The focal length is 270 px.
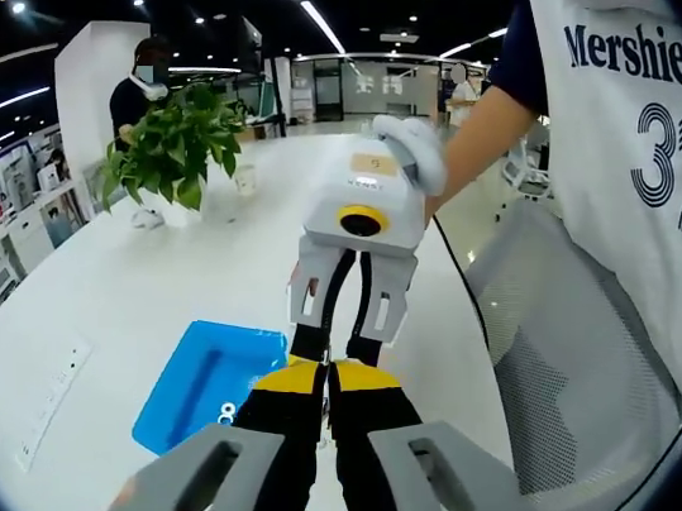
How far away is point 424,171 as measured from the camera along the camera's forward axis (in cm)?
15.0

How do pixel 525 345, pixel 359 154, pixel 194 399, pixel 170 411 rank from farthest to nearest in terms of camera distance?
1. pixel 525 345
2. pixel 194 399
3. pixel 170 411
4. pixel 359 154

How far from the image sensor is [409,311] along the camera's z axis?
1.176 ft

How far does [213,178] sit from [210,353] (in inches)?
32.64

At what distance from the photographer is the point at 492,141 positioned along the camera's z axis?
0.244 meters

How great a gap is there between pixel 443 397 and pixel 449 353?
6.3 cm

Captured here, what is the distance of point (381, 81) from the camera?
16.847 ft

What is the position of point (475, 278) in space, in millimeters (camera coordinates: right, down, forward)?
(220, 40, 397)

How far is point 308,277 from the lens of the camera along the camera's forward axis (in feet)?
0.613

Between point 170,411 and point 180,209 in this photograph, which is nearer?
point 170,411

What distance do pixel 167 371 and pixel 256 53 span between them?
1.902m

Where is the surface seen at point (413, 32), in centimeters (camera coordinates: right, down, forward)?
(151.4, -430.5, 370.7)

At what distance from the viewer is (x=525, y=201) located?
31.3cm

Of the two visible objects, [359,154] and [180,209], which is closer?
[359,154]

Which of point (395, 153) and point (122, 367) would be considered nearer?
point (395, 153)

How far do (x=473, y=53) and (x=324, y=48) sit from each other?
3.409 m

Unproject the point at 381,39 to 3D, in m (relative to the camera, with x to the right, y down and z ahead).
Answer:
(0.944, -4.477, 4.194)

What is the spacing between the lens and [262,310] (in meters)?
0.367

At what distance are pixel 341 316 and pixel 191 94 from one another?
56.7 cm

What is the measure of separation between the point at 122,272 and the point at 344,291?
481mm

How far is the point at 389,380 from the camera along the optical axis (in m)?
0.092

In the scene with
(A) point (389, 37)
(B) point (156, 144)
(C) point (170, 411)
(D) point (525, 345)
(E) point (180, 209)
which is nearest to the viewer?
(C) point (170, 411)

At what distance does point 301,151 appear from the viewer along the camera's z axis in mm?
1217
